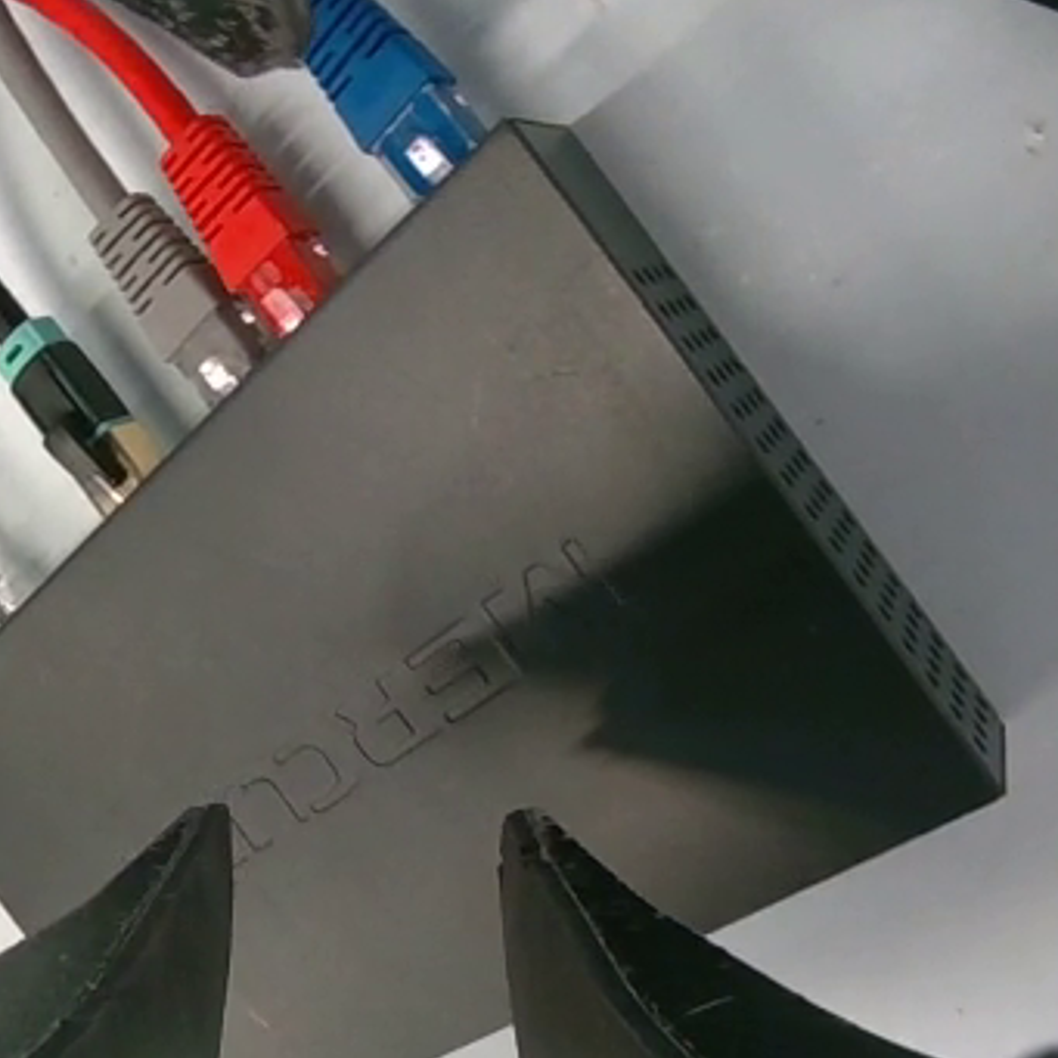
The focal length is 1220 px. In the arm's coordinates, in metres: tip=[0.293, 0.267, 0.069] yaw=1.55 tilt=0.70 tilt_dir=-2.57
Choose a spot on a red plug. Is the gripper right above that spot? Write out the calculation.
Red plug: pixel (274, 259)
Spot straight below the gripper: (452, 753)
Gap right in the picture ~ -0.028 m
Gap up in the picture ~ 0.067 m
Picture right, in the arm's axes = (cos(yaw), sin(yaw)) = (cos(1.55), sin(1.55)) = (0.021, 1.000)
Picture up, in the arm's axes = (-sin(yaw), cos(yaw)) = (-1.000, 0.021)
Move = gap right * picture right + gap up * picture up = -0.028 * (0.021, 1.000) + 0.067 * (-1.000, 0.021) = (-0.068, -0.027) m
Goal = tip + move = (0.293, 0.267) + (-0.068, -0.027) = (0.225, 0.240) m
Distance to move = sqrt((-0.068)**2 + (-0.027)**2) = 0.073 m
Lined up (within 0.02 m)? 0.073 >= 0.02, so no
